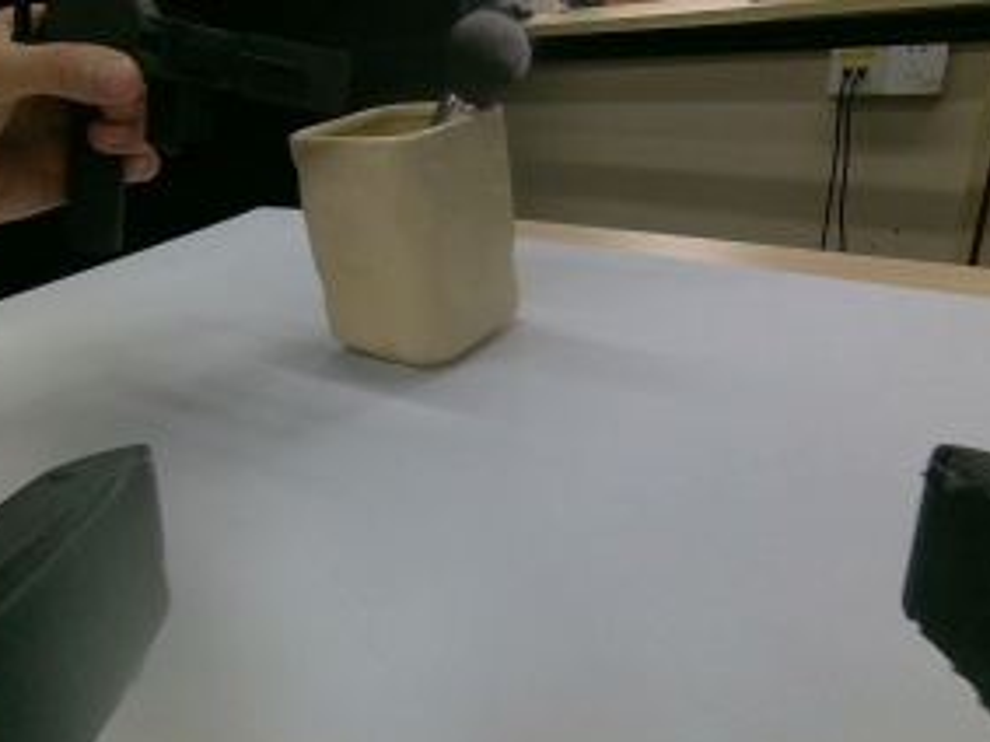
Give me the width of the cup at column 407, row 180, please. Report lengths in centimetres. 9.6 cm
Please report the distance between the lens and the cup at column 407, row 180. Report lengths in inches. 12.5 in
